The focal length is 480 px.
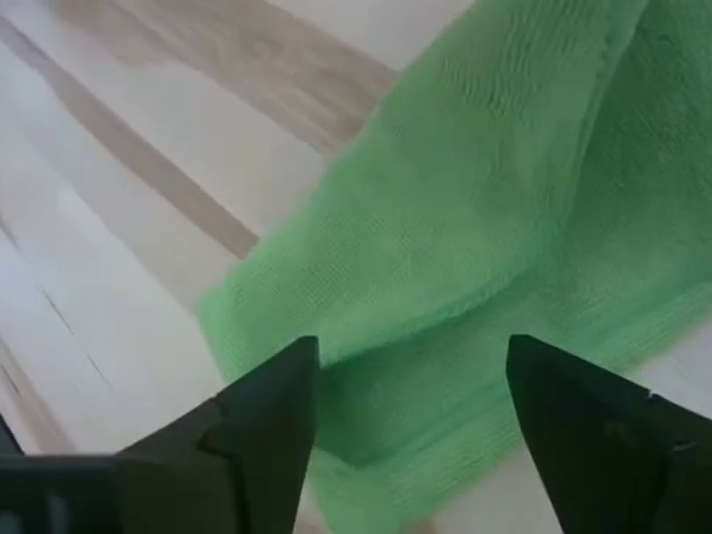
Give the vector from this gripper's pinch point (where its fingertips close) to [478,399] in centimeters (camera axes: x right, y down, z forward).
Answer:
(2.6, 2.4, 4.5)

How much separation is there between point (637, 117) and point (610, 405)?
104mm

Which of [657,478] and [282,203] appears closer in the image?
[657,478]

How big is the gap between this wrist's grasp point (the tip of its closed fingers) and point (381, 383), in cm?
5.8

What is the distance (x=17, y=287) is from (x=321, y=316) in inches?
7.07

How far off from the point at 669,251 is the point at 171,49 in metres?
0.247

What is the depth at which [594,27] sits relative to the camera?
0.120 m

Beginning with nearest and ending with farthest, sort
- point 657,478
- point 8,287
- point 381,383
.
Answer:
point 657,478
point 381,383
point 8,287

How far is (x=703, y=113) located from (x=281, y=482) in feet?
0.475

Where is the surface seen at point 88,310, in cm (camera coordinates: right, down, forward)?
(-12.5, 2.0, 22.6)

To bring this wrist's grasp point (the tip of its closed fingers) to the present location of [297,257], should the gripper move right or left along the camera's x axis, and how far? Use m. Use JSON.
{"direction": "left", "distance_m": 0.034}

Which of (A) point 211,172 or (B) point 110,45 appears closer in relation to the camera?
(A) point 211,172

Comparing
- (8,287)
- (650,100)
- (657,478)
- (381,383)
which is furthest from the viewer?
(8,287)

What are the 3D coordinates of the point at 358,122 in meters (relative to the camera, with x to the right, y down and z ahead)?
(0.001, -0.060, 0.200)

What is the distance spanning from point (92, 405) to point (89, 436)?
0.013m

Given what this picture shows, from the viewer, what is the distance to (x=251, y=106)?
22.4cm

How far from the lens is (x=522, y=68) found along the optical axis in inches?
5.14

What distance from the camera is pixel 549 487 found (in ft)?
0.285

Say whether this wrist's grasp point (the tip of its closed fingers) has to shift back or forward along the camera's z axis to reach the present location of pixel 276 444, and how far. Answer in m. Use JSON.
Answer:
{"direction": "back", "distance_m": 0.036}

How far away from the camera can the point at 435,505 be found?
152 millimetres

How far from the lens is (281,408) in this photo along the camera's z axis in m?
0.074

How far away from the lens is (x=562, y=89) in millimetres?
129

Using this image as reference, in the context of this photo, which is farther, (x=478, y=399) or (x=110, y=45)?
(x=110, y=45)

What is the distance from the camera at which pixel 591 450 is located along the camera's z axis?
0.073m

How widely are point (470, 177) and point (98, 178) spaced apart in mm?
194

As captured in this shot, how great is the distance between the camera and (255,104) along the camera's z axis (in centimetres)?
22.3

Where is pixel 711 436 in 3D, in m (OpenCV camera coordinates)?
(0.046, 0.022, 0.061)
